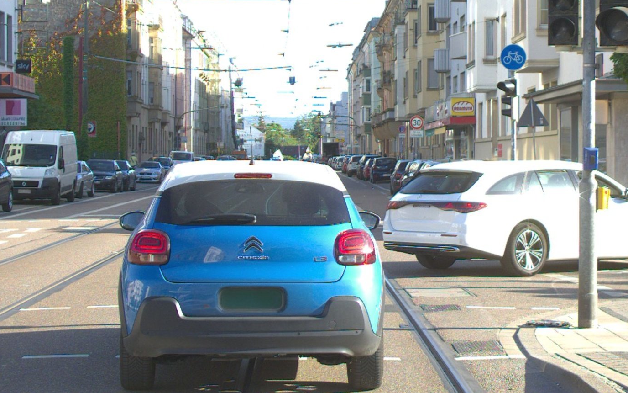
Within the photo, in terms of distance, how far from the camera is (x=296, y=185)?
9.83 metres

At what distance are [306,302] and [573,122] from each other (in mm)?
38638

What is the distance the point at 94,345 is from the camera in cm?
1256

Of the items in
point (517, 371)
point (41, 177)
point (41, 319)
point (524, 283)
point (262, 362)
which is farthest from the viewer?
point (41, 177)

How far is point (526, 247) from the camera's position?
19.7 meters

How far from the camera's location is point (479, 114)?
2782 inches

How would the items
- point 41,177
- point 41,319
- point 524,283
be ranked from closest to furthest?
point 41,319, point 524,283, point 41,177

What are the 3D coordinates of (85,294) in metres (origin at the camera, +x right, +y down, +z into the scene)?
(-2.54, 1.07, 17.37)

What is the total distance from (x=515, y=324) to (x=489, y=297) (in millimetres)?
2513

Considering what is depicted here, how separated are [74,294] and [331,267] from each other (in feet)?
27.6

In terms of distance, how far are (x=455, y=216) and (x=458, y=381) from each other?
8574 mm

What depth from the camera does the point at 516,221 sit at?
19668 millimetres

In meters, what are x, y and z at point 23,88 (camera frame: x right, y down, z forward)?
(-11.46, -4.24, 61.78)

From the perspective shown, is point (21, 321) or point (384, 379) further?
point (21, 321)

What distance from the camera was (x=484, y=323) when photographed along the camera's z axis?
14481 millimetres

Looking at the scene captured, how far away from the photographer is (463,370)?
11.3m

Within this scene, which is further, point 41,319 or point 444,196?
point 444,196

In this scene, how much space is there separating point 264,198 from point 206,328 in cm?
88

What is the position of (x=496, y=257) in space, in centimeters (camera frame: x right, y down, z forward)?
(228, 76, 1953)

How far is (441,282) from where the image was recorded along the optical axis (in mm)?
19050

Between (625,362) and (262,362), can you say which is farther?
(625,362)

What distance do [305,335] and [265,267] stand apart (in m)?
0.47

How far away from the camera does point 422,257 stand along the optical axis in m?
21.0
